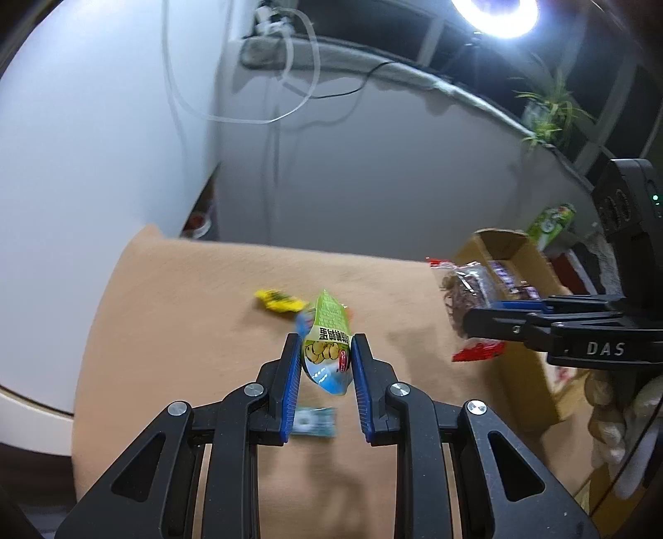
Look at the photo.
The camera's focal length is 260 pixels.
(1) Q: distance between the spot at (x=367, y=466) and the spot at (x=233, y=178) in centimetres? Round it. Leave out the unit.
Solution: 68
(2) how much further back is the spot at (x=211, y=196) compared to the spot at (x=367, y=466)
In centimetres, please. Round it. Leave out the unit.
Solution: 49
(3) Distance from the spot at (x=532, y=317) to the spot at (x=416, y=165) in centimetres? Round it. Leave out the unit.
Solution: 60
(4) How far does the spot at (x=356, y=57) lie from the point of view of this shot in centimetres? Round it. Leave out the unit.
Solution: 38
